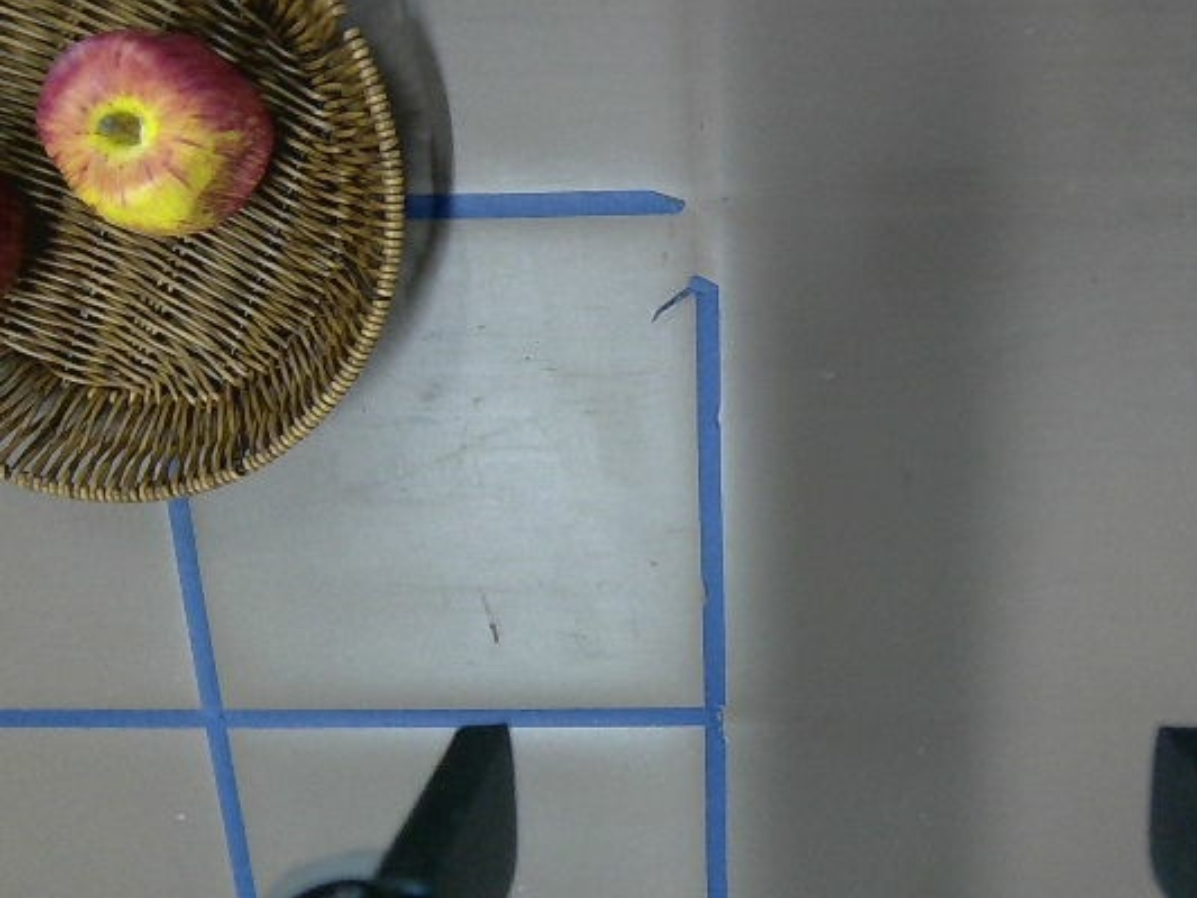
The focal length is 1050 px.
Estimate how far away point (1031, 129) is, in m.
0.41
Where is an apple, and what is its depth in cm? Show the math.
Pixel: (158, 131)
Edge pixels: (89, 206), (214, 52)
Apparent size = √((214 - 89)² + (206 - 52)²) = 198 px
True size ≈ 7.0 cm
Distance from the camera = focal length × true size / apparent size = 1050 × 7.0 / 198 = 37.1 cm
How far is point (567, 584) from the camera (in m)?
0.48
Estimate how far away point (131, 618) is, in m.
0.48
